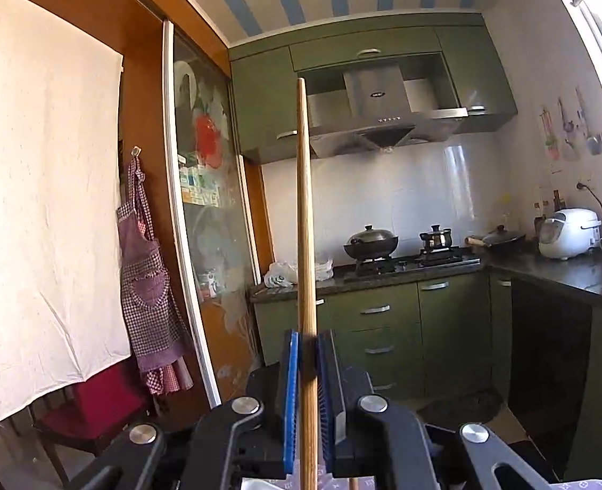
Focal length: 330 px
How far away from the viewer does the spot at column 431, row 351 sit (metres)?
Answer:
1.57 m
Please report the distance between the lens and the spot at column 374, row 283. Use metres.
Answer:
1.61 m
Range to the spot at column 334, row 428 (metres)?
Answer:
0.07 m
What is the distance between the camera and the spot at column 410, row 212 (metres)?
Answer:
2.09 m
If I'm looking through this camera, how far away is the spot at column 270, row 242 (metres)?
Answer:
2.26 m
